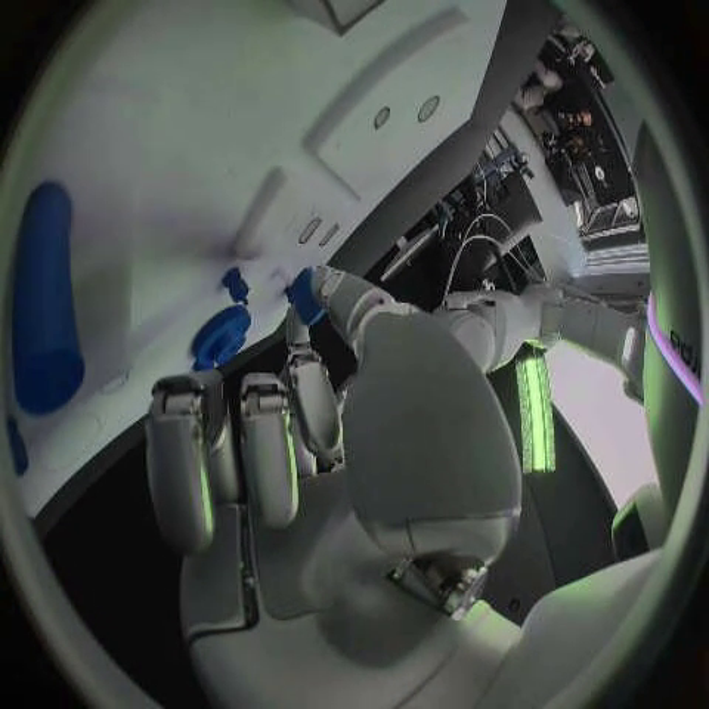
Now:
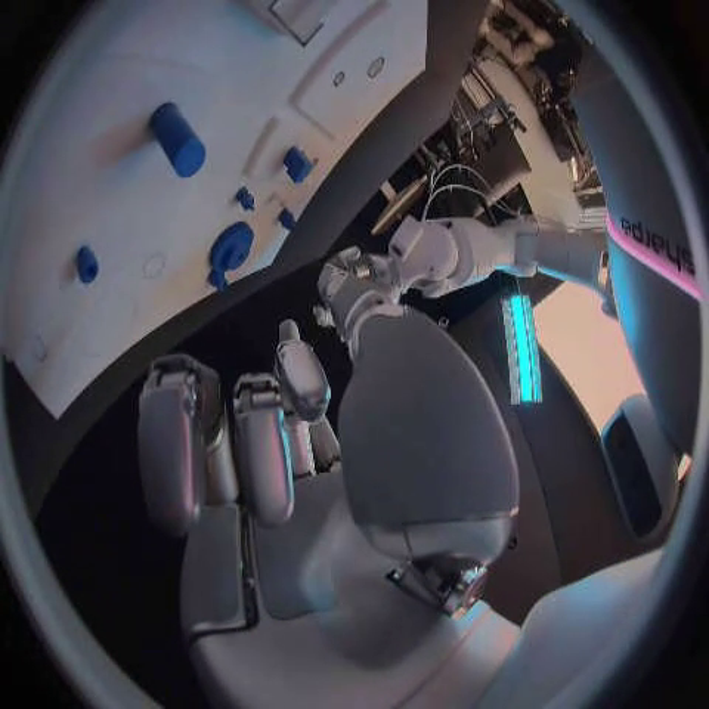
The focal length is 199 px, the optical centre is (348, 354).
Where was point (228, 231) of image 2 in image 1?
[216, 318]
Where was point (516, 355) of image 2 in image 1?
[529, 418]
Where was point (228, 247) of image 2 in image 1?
[217, 336]
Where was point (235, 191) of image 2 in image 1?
[222, 274]
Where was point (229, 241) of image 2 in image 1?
[218, 329]
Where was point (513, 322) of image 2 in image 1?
[526, 382]
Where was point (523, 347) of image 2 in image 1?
[537, 410]
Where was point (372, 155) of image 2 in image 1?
[395, 214]
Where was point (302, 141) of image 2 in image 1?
[318, 203]
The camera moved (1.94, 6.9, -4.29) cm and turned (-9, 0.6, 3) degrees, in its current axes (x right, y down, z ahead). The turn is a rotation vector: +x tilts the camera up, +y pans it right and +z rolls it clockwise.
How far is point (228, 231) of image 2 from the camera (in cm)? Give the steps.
Same point in image 1: (216, 318)
Lens distortion: too large to triangulate
Depth ≈ 18.1 cm
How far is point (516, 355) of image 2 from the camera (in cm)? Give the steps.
Same point in image 1: (529, 418)
Lens distortion: too large to triangulate
Depth ≈ 60.5 cm
